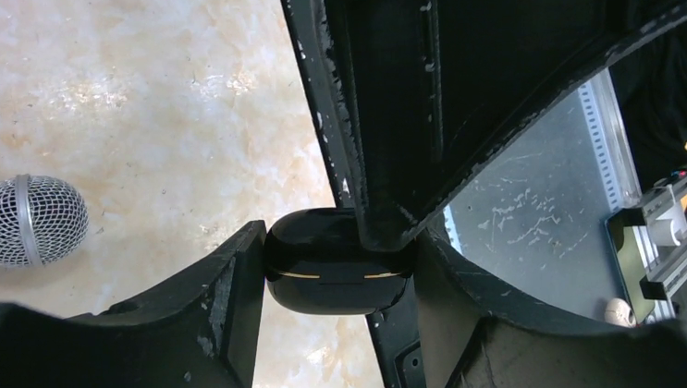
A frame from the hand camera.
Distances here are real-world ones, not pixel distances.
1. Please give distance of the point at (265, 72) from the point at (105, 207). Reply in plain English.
Roughly 16.1 centimetres in a straight line.
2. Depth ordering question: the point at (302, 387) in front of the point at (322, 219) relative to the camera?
no
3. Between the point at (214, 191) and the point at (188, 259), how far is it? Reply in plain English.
I get 5.2 centimetres.
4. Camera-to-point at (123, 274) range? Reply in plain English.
I'd estimate 25.7 centimetres.
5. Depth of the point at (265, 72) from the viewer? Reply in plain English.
Close to 33.1 centimetres.
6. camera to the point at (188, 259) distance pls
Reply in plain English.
Close to 28.0 centimetres.
